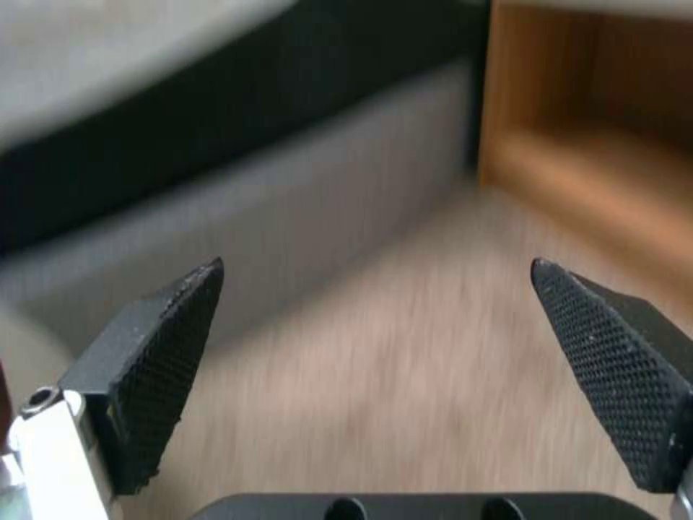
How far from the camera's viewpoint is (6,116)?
0.206 metres

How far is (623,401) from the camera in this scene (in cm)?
8.3

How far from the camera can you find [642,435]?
3.07 inches

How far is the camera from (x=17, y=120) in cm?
20.9

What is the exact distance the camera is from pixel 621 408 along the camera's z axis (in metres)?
0.084

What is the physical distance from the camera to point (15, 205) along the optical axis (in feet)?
0.720
